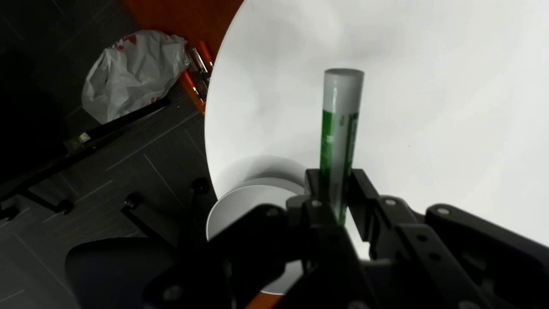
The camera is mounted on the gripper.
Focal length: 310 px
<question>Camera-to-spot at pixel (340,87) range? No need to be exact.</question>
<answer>Approx. 13cm</answer>
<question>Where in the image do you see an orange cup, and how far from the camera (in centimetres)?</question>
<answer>Not in frame</answer>
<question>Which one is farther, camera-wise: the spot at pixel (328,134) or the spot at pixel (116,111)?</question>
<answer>The spot at pixel (116,111)</answer>
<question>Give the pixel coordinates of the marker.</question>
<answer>(342,98)</answer>
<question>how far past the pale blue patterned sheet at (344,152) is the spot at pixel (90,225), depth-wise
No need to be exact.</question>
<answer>Not visible</answer>
